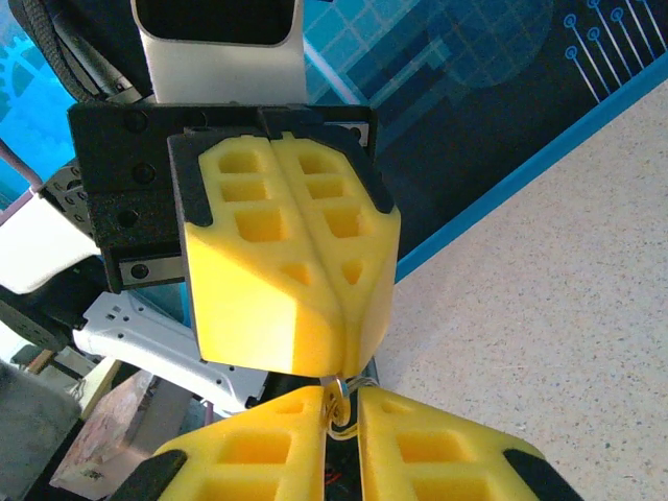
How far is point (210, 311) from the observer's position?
0.09 metres

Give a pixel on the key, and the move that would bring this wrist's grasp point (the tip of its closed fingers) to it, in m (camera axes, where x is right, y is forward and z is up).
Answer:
[337, 380], offset (-0.001, -0.012, 0.010)

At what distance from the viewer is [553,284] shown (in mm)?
456

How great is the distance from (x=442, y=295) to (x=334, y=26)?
0.41m

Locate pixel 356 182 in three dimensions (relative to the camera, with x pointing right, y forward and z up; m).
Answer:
(0.005, 0.105, 0.019)

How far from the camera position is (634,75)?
628 mm

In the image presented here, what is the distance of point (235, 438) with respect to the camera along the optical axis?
7.1 centimetres

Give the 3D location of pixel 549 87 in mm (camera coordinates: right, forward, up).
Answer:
(334, 631, 261)

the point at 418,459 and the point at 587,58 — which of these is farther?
the point at 587,58

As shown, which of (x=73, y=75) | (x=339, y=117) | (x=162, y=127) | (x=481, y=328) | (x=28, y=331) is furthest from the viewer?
(x=481, y=328)

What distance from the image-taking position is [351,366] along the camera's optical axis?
0.08 m

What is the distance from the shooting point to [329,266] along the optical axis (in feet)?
0.28

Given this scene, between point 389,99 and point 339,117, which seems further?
point 389,99

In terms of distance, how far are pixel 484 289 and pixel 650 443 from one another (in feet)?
0.83

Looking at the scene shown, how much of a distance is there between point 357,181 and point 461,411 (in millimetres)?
393

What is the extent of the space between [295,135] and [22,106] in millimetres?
662

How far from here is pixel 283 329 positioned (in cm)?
7.9

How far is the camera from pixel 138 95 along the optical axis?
0.18 metres
